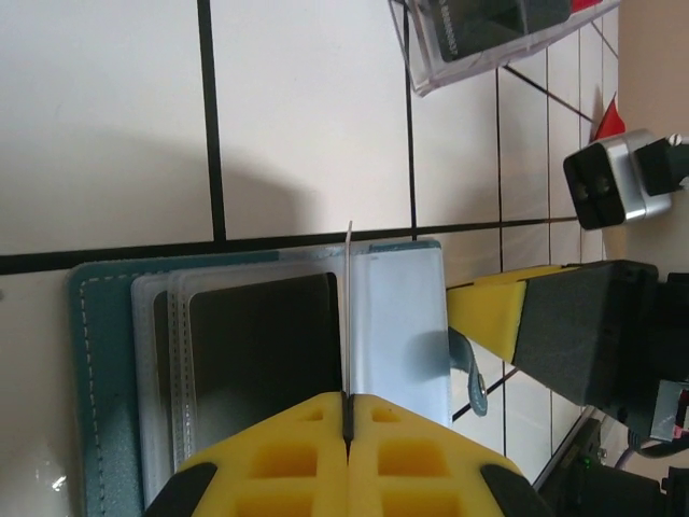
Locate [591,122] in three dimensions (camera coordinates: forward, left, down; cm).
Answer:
(44.2, -26.1, -14.5)

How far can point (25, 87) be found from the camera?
8.6 centimetres

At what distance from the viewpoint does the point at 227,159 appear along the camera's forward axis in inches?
4.77

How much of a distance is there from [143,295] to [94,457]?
1.42 inches

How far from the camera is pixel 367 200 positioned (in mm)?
169

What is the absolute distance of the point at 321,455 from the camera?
0.066 metres

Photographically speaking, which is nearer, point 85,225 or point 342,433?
point 342,433

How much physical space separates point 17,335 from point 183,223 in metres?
0.044

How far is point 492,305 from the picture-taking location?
18.0cm

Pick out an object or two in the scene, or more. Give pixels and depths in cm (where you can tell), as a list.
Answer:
- thin grey credit card (348, 321)
- dark rectangle (253, 345): 11.1 cm

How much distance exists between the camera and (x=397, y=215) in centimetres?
18.4

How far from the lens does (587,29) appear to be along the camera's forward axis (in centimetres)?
42.4

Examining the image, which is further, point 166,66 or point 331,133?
point 331,133

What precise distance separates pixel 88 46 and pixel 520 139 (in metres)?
0.268

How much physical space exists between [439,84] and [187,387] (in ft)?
0.546

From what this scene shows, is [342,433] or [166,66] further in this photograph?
[166,66]

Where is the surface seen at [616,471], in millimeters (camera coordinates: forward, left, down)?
(363, -236, 181)

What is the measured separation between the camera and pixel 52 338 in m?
0.090
